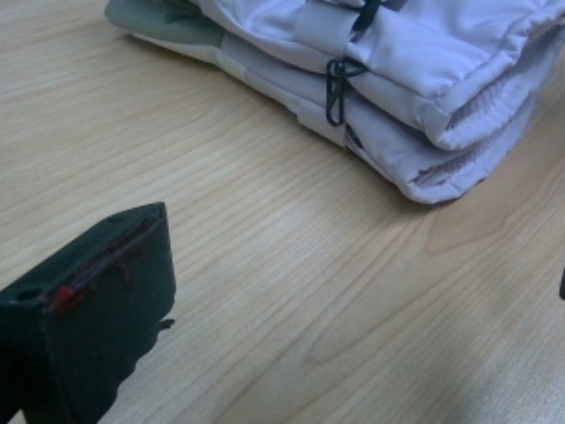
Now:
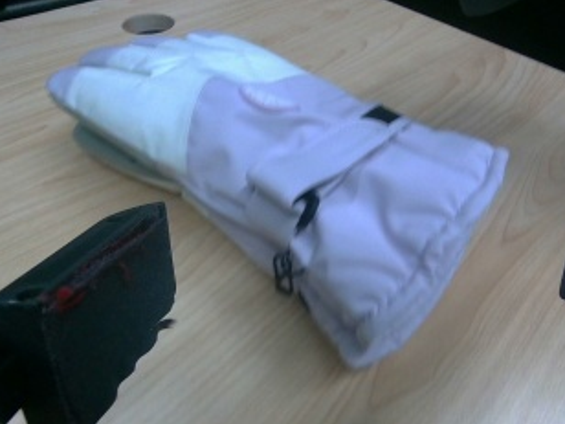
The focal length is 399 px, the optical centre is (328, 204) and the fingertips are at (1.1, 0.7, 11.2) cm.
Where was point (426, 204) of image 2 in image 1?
[504, 5]
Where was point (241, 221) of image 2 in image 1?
[287, 46]
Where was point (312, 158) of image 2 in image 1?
out of view
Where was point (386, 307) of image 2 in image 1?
[463, 78]
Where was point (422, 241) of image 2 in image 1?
[501, 30]
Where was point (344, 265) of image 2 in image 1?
[411, 46]
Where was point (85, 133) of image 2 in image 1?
out of view
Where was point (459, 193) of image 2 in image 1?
out of view
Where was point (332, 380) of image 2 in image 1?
[385, 225]
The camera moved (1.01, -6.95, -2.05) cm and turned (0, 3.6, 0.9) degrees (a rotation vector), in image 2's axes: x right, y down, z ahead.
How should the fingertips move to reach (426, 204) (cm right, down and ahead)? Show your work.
In image 1: (504, 5)
Lens distortion: small
With the camera's turn undone = (504, 5) rotated by (0, -3.6, -0.9) degrees = (472, 7)
Disparity in y = 7 - 204 = -197 px
Pixels from centre = 7 - 204 = -197 px
Depth = (focal length × move down - pixels from centre × move ahead) / disparity = (399 × (-6.95) - (-197) × (-2.05)) / (-197) = (-2773.05 - 403.85) / (-197) = -3176.9 / (-197) = 16.1 cm
Right of the camera = (x - centre x) × depth / focal length = (426 - 328) × 16.1 / 399 = 4.0 cm
Down from the camera = (y - centre y) × depth / focal length = (204 - 204) × 16.1 / 399 = 0.0 cm
Offset = (right, down, depth) - fingertips = (4.0, 0.0, 16.1) - (1.1, 0.7, 11.2) = (2.9, -0.7, 4.9) cm
Between the fingers? no
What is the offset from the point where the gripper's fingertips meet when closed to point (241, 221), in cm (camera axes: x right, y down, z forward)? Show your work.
In image 1: (287, 46)
Lens distortion: small
With the camera's turn undone = (287, 46) rotated by (0, -3.6, -0.9) degrees = (259, 45)
Disparity in y = 45 - 221 = -176 px
Pixels from centre = 45 - 204 = -159 px
Depth = (focal length × move down - pixels from centre × move ahead) / disparity = (399 × (-6.95) - (-159) × (-2.05)) / (-176) = (-2773.05 - 325.95) / (-176) = -3099 / (-176) = 17.6 cm
Right of the camera = (x - centre x) × depth / focal length = (241 - 328) × 17.6 / 399 = -3.8 cm
Down from the camera = (y - centre y) × depth / focal length = (221 - 204) × 17.6 / 399 = 0.7 cm
Offset = (right, down, depth) - fingertips = (-3.8, 0.7, 17.6) - (1.1, 0.7, 11.2) = (-4.9, 0.0, 6.4) cm
Between the fingers? no
